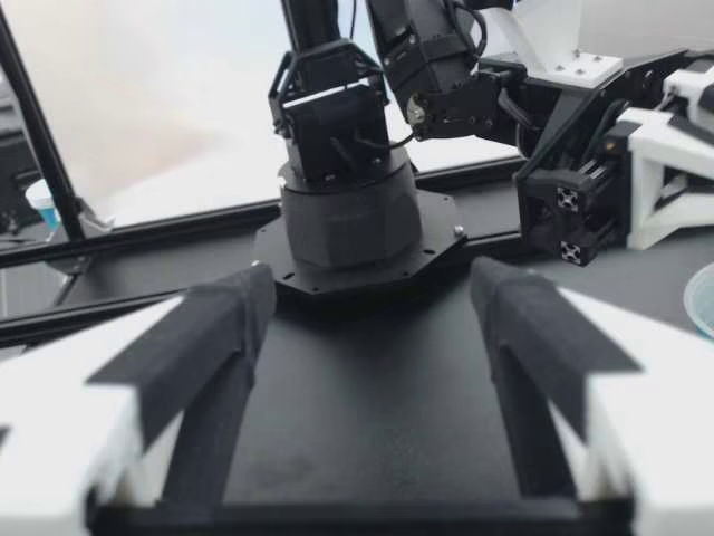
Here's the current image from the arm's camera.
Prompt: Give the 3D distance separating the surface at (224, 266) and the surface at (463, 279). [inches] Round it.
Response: 10 in

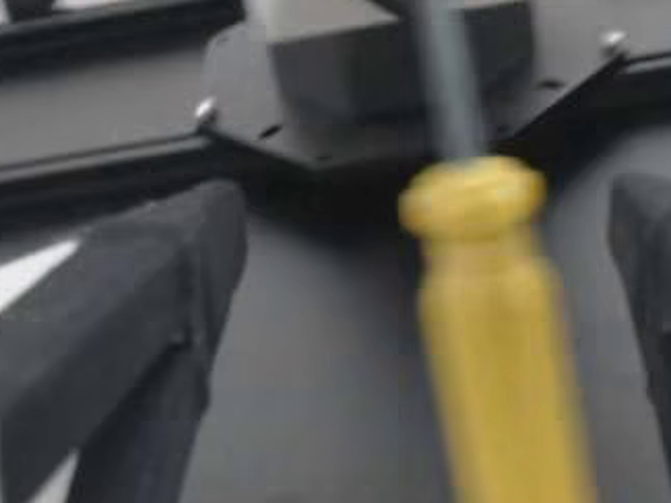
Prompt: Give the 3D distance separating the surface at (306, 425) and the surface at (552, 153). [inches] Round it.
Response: 8 in

